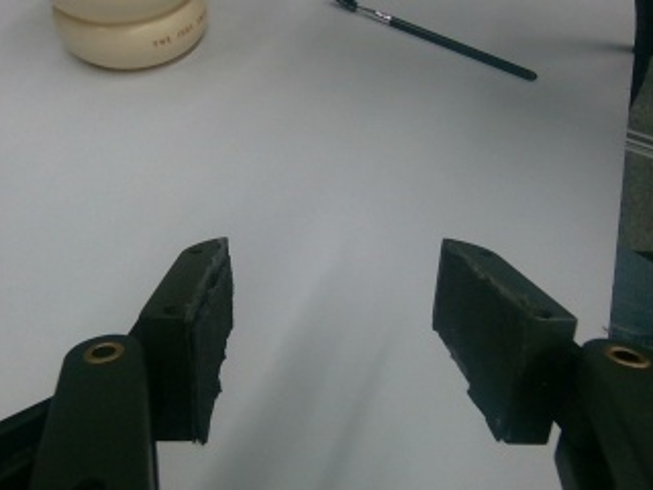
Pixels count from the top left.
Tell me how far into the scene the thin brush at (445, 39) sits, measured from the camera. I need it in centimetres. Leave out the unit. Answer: 33.3
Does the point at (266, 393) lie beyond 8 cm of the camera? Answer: yes
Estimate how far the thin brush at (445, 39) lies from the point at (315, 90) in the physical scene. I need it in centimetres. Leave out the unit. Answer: 11.5
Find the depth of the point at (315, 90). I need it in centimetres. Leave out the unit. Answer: 29.4
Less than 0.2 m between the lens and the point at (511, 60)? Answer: no
